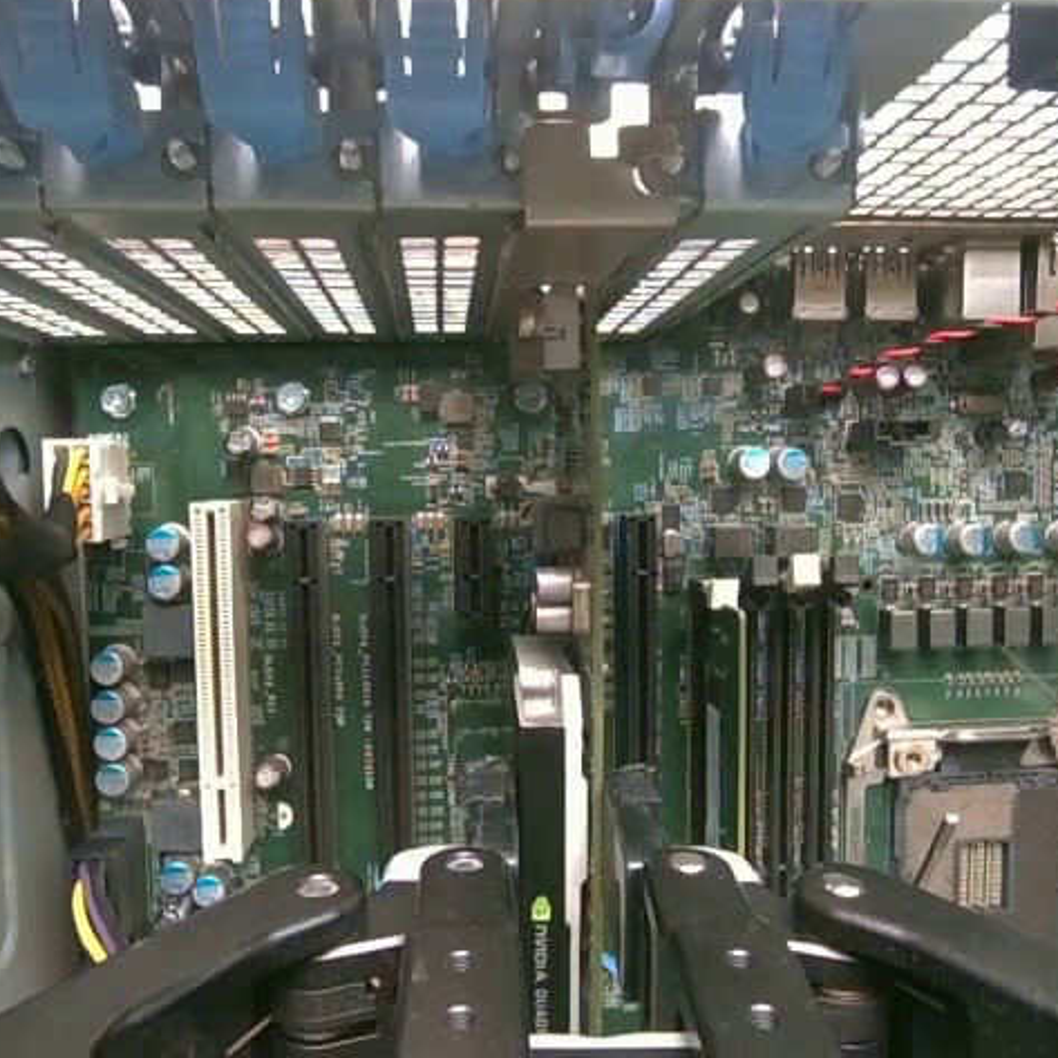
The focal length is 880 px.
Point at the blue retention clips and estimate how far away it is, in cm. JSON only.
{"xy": [441, 61], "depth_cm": 9.6}
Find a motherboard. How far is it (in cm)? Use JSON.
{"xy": [877, 464], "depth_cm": 23.1}
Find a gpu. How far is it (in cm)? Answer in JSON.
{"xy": [553, 835], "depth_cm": 15.4}
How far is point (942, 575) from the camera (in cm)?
23.3
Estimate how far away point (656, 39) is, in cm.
10.3
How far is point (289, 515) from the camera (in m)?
0.22
